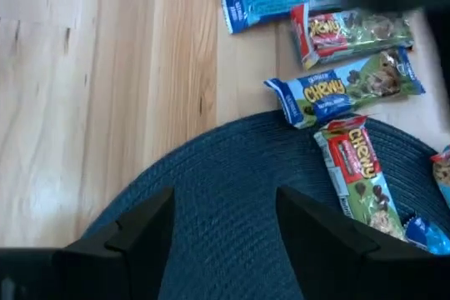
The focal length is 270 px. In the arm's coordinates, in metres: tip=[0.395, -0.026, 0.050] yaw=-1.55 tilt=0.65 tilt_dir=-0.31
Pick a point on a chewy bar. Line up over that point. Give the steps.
Chewy bar: at (342, 137)
Spot straight below the gripper: (199, 207)
Gap right in the image ≈ 0.091 m
Gap up in the image ≈ 0.043 m
Image right, in the arm's axes = (cos(yaw), sin(yaw)) = (cos(-1.55), sin(-1.55)) = (0.021, -1.000)
Image up, in the arm's axes = (-sin(yaw), cos(yaw)) = (1.000, 0.021)
Move = gap right × image right + gap up × image up = 0.091 × (0.021, -1.000) + 0.043 × (1.000, 0.021) = (0.045, -0.090) m
Goal = tip + move = (0.395, -0.026) + (0.045, -0.090) = (0.440, -0.116) m
Length of the move = √(0.045² + (-0.090)²) = 0.101 m
Lined up to begin with (within 0.02 m)? 0.101 ≥ 0.02, so no
